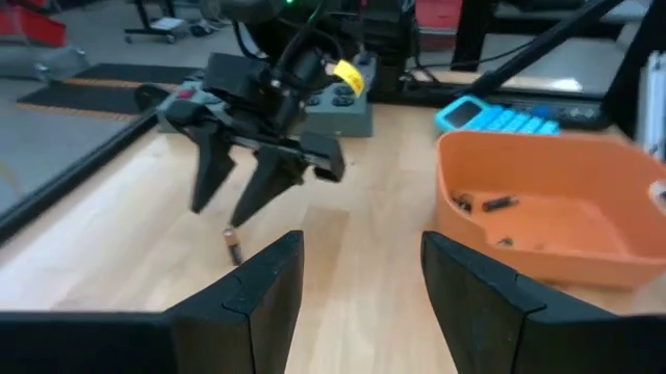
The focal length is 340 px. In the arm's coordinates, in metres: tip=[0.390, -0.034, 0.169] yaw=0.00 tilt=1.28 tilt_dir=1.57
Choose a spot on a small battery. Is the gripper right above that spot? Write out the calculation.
Small battery: pixel (230, 235)
Where the gripper would land: below the picture
Offset right in the picture ≈ -0.106 m
Offset up in the picture ≈ 0.142 m
Picture right, in the arm's axes = (cos(yaw), sin(yaw)) = (cos(0.00), sin(0.00)) = (1.000, 0.000)
Picture up, in the arm's axes = (-sin(yaw), cos(yaw)) = (0.000, 1.000)
Move = offset right × picture right + offset up × picture up = -0.106 × (1.000, 0.000) + 0.142 × (0.000, 1.000) = (-0.106, 0.142) m
New position = tip + move = (0.390, -0.034) + (-0.106, 0.142) = (0.284, 0.108) m
Distance to move = √((-0.106)² + 0.142²) = 0.177 m
Lined up (within 0.02 m)? 0.177 ≥ 0.02, so no
